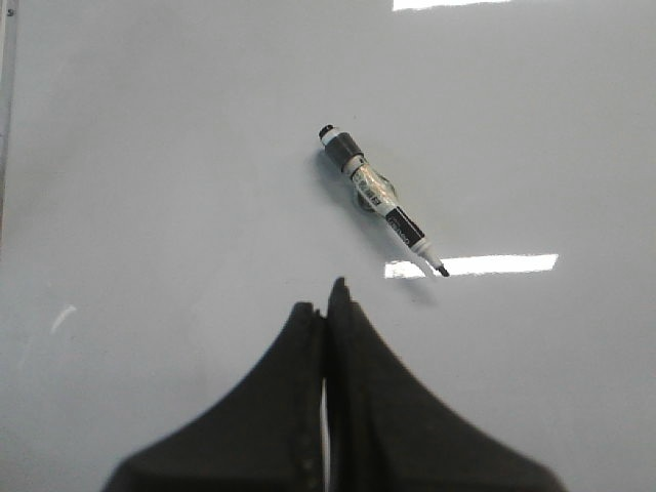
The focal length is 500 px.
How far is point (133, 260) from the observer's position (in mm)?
380

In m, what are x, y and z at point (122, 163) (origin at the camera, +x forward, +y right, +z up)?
(0.396, -0.161, 0.047)

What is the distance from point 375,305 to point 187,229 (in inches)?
6.04

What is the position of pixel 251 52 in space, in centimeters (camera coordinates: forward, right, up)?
(40.9, -6.3, 13.8)

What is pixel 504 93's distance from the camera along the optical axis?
392mm

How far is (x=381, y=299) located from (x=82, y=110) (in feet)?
0.920

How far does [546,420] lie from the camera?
1.132 ft

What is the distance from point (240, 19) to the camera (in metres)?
0.415

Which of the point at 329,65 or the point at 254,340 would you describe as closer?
the point at 254,340

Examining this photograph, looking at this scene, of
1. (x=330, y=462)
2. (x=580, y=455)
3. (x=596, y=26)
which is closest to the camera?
(x=330, y=462)

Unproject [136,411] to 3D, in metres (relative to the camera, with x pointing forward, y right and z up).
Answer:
(0.360, -0.136, -0.134)

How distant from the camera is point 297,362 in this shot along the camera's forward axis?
0.093 meters

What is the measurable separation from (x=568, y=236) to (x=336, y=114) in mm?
195

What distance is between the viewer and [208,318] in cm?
37.0

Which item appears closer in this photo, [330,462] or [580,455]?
[330,462]

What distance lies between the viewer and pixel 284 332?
109 millimetres

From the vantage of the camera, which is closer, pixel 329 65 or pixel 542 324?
pixel 542 324

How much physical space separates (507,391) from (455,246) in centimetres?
10.5

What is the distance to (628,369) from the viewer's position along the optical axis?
34.8 centimetres

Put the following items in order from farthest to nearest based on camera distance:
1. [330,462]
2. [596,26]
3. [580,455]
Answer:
[596,26]
[580,455]
[330,462]

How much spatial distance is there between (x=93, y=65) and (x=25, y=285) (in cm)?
18.2

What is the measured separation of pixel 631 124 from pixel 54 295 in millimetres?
451

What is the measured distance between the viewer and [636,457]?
338mm
